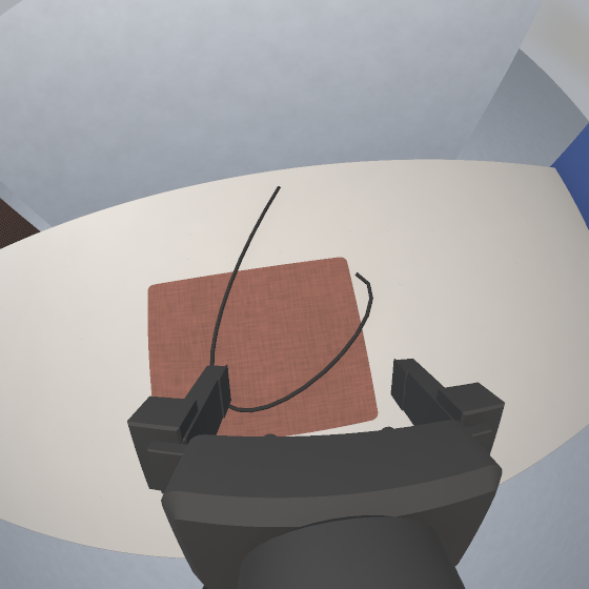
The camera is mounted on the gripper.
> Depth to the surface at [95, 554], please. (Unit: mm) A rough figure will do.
854 mm
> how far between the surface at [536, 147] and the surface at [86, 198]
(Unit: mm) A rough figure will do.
3061 mm
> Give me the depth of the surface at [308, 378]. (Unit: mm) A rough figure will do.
347 mm
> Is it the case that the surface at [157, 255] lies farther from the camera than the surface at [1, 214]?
no
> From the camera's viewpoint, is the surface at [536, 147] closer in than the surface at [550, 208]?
no
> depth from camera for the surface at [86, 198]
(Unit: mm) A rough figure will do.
764 mm
